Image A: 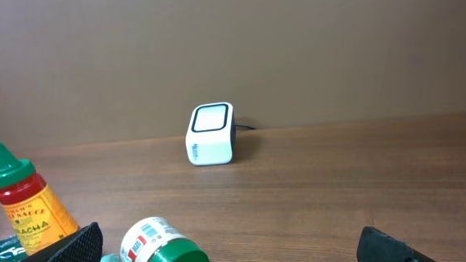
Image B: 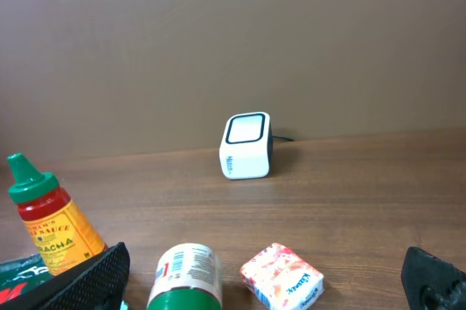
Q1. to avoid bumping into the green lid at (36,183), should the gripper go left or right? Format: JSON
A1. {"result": "right"}

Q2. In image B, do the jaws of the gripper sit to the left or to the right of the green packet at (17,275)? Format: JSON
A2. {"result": "right"}

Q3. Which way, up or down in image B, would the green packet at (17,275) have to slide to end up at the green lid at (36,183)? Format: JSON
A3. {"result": "up"}

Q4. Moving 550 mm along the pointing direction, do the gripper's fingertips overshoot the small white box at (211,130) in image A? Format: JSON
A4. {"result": true}

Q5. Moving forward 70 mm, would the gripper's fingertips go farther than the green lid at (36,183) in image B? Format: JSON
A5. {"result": false}

